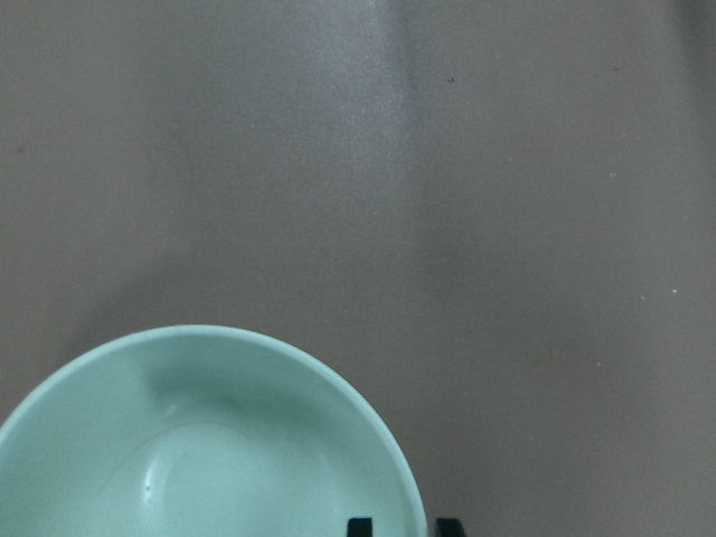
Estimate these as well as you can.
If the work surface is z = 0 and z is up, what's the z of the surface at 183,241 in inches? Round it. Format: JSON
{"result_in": 0}

